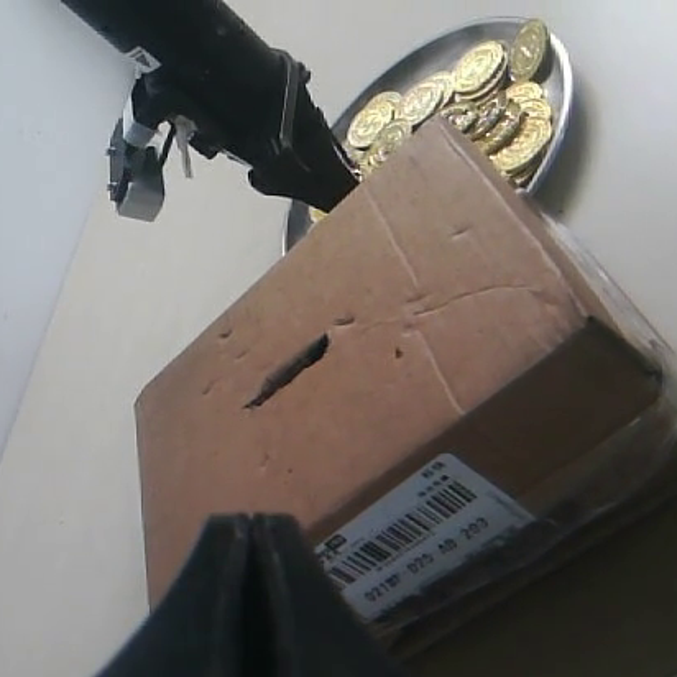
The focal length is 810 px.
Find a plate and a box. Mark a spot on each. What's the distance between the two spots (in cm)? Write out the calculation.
Plate: pixel (441, 53), depth ≈ 51.7 cm
Box: pixel (434, 386), depth ≈ 25.6 cm
Difference in the image plane ≈ 21.2 cm
Depth difference = 51.7 - 25.6 = 26.1 cm
Straight-line distance = √(difference in the image plane² + depth difference²) = √(21.2² + 26.1²) = 33.6 cm
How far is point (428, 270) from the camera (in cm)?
28.3
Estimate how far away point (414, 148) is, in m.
0.321
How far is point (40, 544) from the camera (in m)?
0.626
